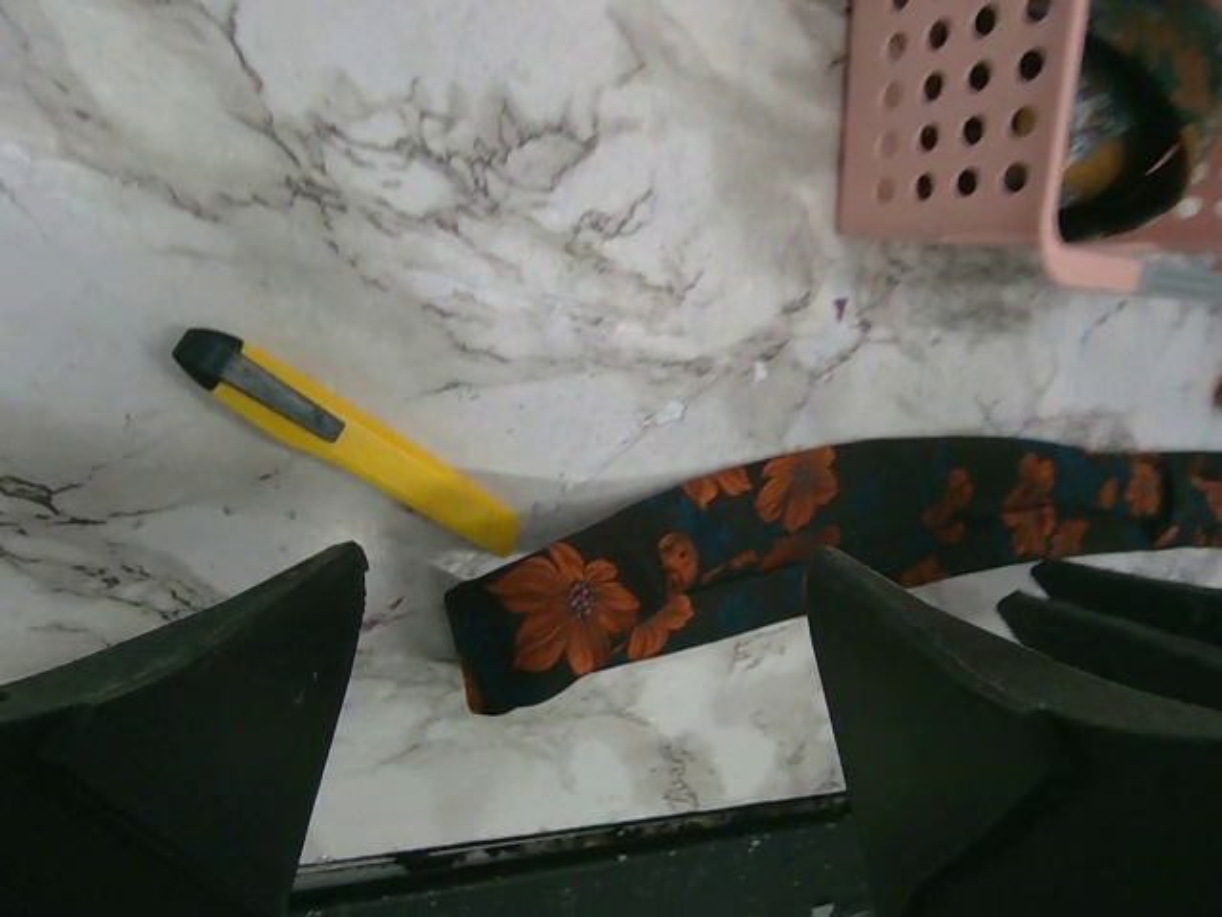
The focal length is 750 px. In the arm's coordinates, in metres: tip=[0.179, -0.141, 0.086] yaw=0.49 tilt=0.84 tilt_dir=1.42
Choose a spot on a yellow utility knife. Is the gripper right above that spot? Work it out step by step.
Yellow utility knife: at (270, 392)
Where the gripper would land: (450, 486)
Error right in the picture ≈ -0.044 m
Error up in the picture ≈ 0.030 m
Picture right, in the arm's axes = (cos(yaw), sin(yaw)) = (cos(0.49), sin(0.49)) = (0.882, 0.471)
Picture up, in the arm's axes = (-sin(yaw), cos(yaw)) = (-0.471, 0.882)
Move = error right × picture right + error up × picture up = -0.044 × (0.882, 0.471) + 0.030 × (-0.471, 0.882) = (-0.053, 0.006) m
New position = tip + move = (0.179, -0.141) + (-0.053, 0.006) = (0.126, -0.135) m
Distance to move = √((-0.053)² + 0.006²) = 0.053 m
Lined up (within 0.02 m)? 0.053 ≥ 0.02, so no
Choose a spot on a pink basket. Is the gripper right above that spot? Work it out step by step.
Pink basket: at (961, 94)
Where the gripper would land: (450, 486)
Error right in the picture ≈ 0.151 m
Error up in the picture ≈ 0.110 m
Picture right, in the arm's axes = (cos(yaw), sin(yaw)) = (cos(0.49), sin(0.49)) = (0.882, 0.471)
Picture up, in the arm's axes = (-sin(yaw), cos(yaw)) = (-0.471, 0.882)
Move = error right × picture right + error up × picture up = 0.151 × (0.882, 0.471) + 0.110 × (-0.471, 0.882) = (0.081, 0.168) m
New position = tip + move = (0.179, -0.141) + (0.081, 0.168) = (0.260, 0.027) m
Distance to move = √(0.081² + 0.168²) = 0.187 m
Lined up (within 0.02 m)? 0.187 ≥ 0.02, so no
